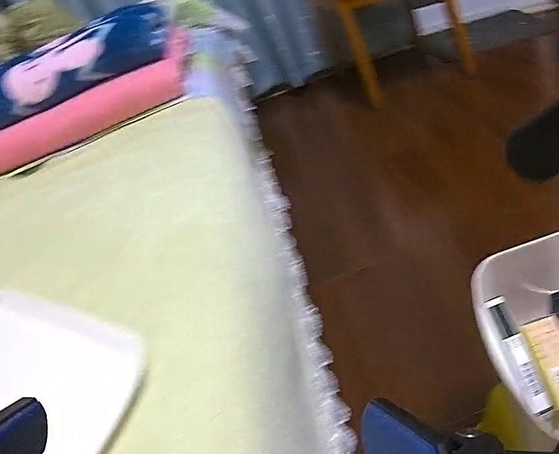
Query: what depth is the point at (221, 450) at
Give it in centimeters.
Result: ~26.1cm
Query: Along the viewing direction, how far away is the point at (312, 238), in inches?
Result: ~45.0in
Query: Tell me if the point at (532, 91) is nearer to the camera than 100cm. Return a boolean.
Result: false
